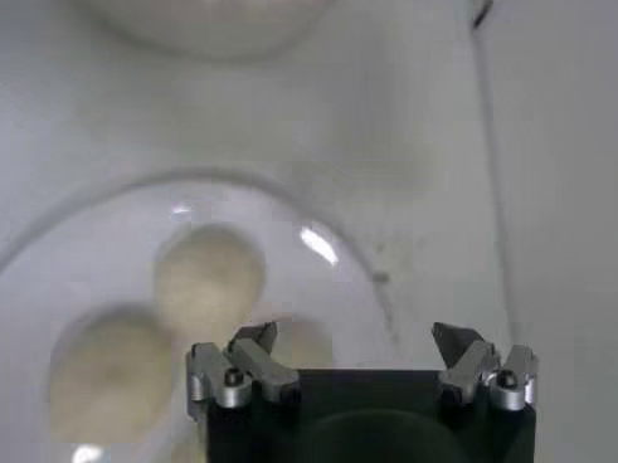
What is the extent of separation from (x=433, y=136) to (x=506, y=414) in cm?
31.9

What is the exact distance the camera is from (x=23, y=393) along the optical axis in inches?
11.70

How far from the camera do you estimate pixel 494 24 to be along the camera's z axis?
448 mm

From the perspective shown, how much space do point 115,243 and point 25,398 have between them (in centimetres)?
12.0

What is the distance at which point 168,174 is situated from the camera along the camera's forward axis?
1.082 feet

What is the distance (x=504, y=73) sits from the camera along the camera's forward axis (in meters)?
0.44

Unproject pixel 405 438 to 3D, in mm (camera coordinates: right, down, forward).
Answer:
(30, 63, 123)

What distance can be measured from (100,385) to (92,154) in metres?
0.18

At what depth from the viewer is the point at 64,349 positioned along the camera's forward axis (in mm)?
304

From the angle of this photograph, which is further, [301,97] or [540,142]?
[540,142]

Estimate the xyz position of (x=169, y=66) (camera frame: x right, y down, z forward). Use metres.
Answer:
(-0.119, -0.142, 0.361)

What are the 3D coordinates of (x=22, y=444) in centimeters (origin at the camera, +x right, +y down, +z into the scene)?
(-19.7, 14.7, 29.6)

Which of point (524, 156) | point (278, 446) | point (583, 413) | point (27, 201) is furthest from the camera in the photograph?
point (524, 156)

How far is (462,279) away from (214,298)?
0.760ft

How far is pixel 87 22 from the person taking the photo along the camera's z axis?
35.2 cm

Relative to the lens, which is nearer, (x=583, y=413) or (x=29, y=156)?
(x=29, y=156)

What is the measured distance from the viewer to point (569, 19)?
41.1cm

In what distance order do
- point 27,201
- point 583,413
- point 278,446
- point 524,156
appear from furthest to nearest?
1. point 524,156
2. point 583,413
3. point 27,201
4. point 278,446

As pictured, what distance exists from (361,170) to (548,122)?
22.4cm

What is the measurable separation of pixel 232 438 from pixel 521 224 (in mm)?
386

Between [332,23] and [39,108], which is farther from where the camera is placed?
[332,23]

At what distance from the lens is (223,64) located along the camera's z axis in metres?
0.37

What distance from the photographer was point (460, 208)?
40.3 centimetres
